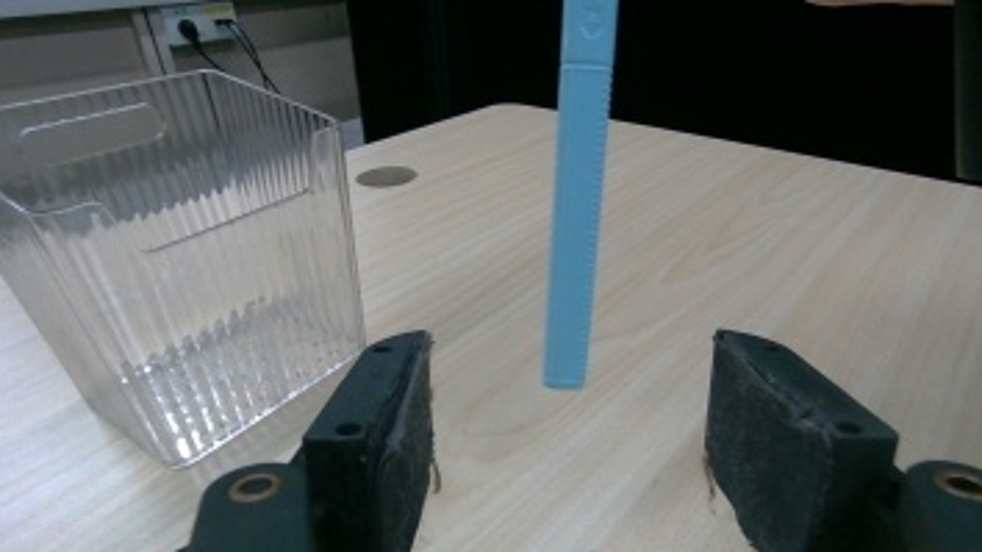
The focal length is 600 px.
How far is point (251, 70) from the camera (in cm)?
151.4
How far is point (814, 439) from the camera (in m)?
0.071
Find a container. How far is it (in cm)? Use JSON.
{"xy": [151, 195], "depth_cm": 26.4}
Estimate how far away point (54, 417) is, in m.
0.250
